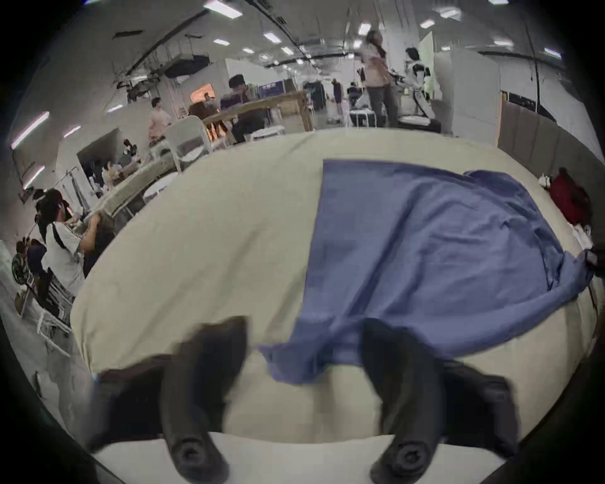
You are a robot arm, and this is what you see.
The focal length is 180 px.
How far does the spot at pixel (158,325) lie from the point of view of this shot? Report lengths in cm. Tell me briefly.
Depth: 19 centimeters.
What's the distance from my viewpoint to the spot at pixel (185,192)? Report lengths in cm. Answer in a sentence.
It's roughly 54 centimeters from the lens.
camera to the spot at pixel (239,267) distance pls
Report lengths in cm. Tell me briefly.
Around 25 centimeters.
